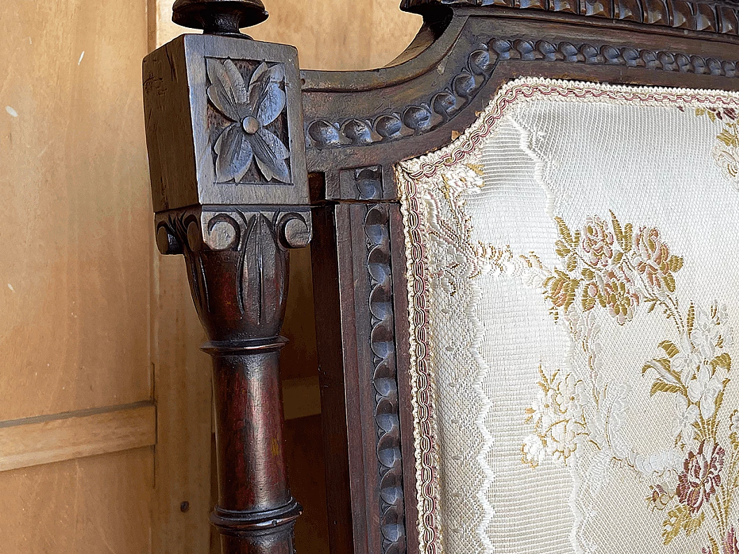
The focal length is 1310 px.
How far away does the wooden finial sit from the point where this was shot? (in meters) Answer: 0.587
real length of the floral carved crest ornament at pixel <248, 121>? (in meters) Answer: 0.056
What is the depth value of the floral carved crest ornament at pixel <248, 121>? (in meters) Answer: 0.583
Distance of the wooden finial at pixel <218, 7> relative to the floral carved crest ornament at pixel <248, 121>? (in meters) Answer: 0.054
